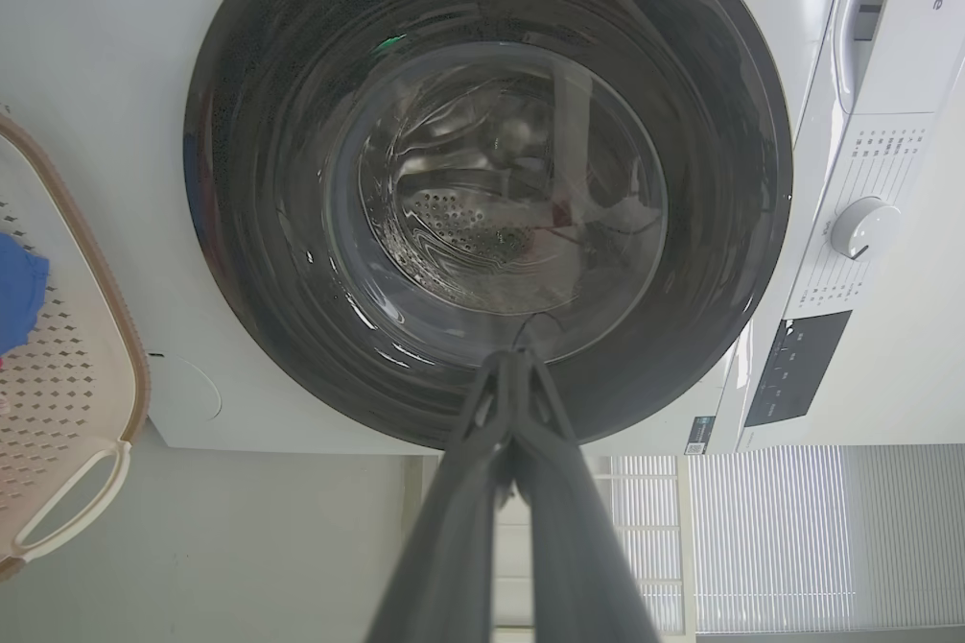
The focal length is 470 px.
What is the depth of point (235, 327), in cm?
49.0
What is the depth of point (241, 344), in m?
0.502
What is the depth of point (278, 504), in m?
0.911
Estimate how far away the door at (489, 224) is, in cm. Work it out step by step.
Physical size: about 48.5 cm
Opposite edges: (195, 224), (786, 224)
Apparent size = 786 - 195 = 591 px
Depth = focal length * physical size / apparent size = 470 * 48.5 / 591 = 38.6 cm
